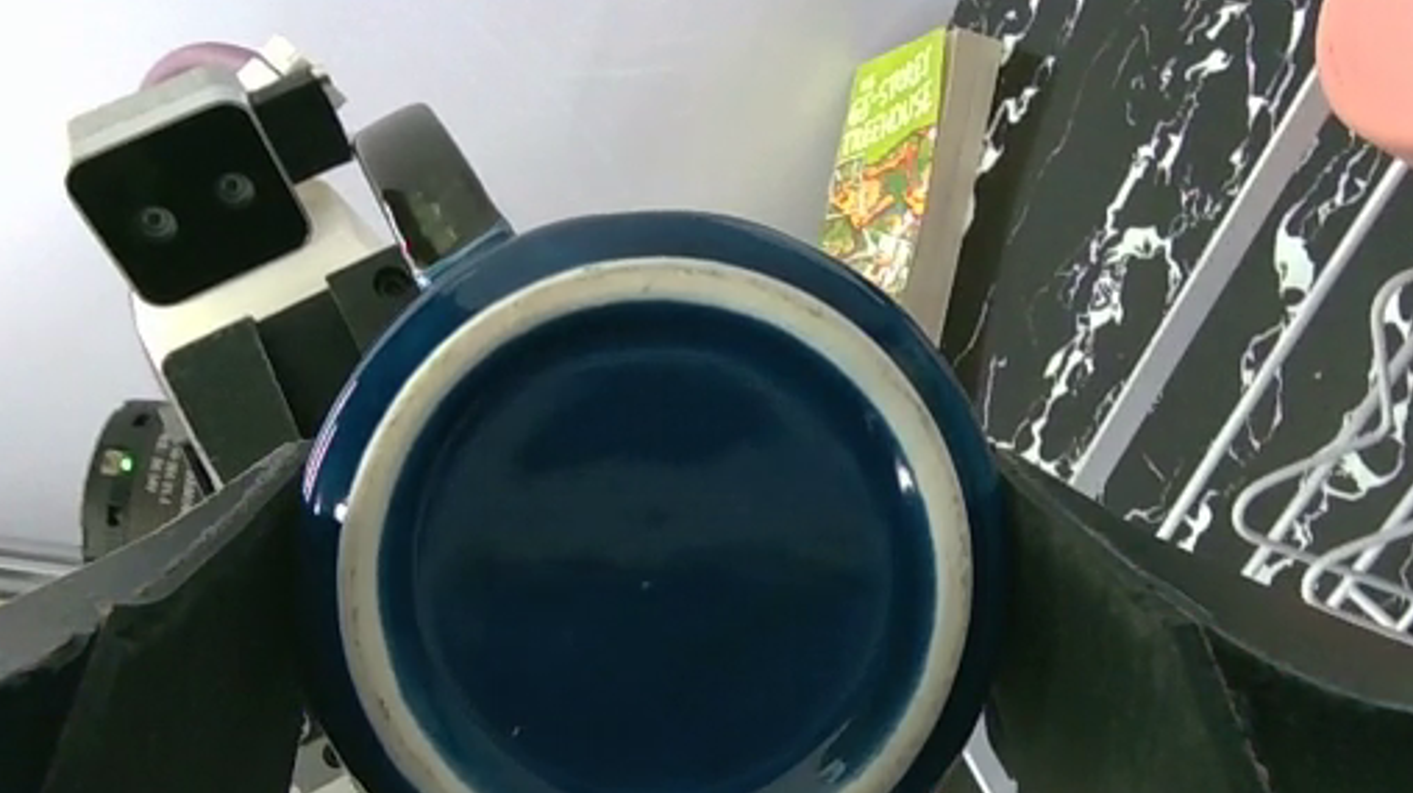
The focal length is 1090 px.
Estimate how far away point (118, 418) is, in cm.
31.2
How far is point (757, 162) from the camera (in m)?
0.727
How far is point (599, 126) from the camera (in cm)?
69.6
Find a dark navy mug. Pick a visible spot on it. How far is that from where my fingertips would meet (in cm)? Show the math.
Where the fingertips would meet: at (660, 468), depth ≈ 14.9 cm
Dark navy mug: at (657, 552), depth ≈ 11.7 cm
Ahead = object depth - fingertip depth = 11.7 - 14.9 = -3.2 cm
Right of the fingertips ≈ 0.0 cm
Down from the fingertips ≈ 0.5 cm
Straight-line distance = √(ahead² + right² + down²) = √((-3.2)² + 0.0² + 0.5²) = 3.2 cm
